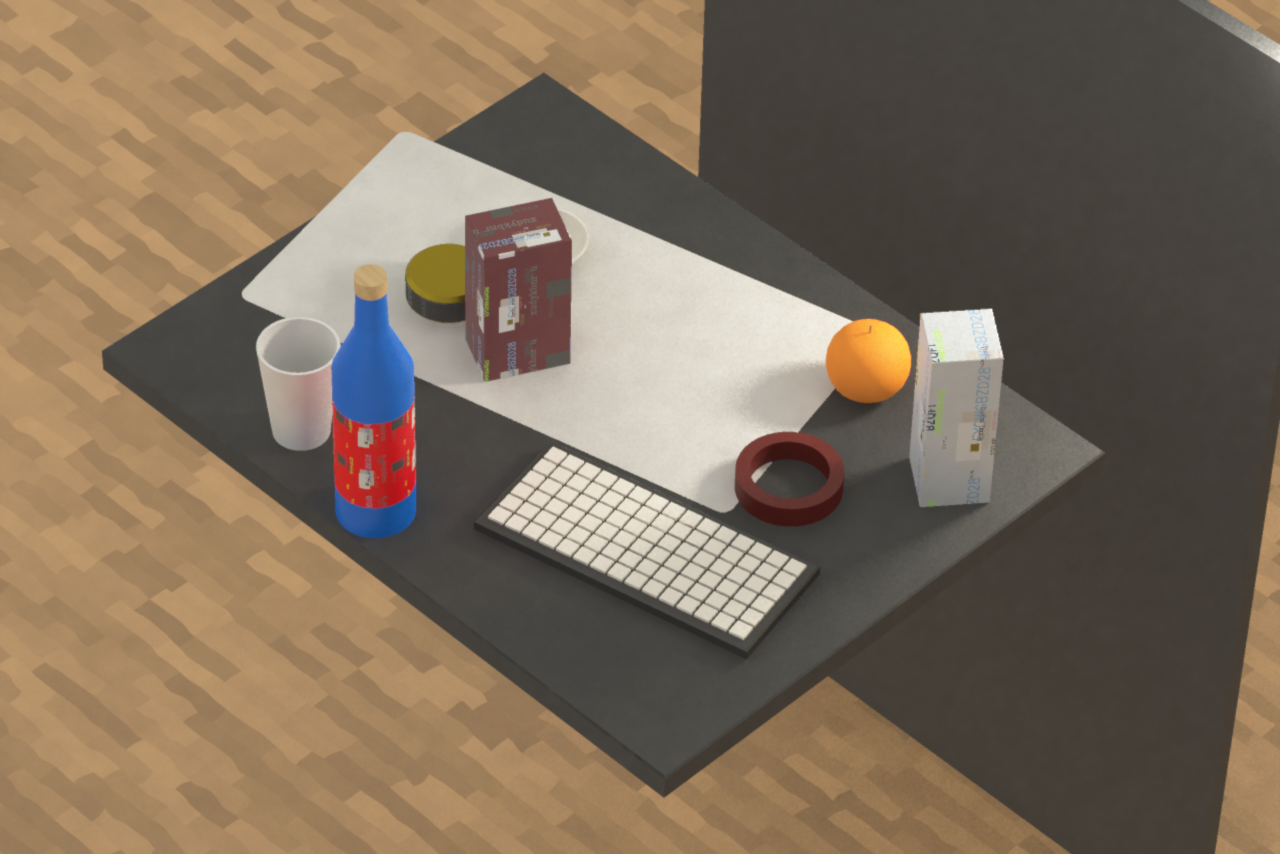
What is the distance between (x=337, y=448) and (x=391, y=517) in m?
0.091

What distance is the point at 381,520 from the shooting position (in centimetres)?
483.2

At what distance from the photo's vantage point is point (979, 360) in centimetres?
476.1

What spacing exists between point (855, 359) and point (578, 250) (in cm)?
33.9

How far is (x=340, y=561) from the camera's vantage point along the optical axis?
6116 mm

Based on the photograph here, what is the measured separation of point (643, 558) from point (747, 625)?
0.423 feet

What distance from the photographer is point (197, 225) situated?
6.530 m

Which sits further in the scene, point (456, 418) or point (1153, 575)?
point (1153, 575)

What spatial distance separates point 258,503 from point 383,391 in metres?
1.487

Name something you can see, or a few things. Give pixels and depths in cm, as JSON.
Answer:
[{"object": "cup", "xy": [298, 380], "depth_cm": 484.7}]

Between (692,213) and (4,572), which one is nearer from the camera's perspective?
(692,213)

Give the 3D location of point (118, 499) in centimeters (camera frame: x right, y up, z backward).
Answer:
(-62.4, -8.7, -618.2)

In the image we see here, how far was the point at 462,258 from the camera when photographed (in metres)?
5.072

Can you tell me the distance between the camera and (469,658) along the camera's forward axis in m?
6.009

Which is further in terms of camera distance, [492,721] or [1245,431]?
[492,721]

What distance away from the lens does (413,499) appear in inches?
190.89

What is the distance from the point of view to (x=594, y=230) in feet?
16.918

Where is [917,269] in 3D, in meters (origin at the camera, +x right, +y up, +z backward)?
(0.293, 0.166, -5.465)
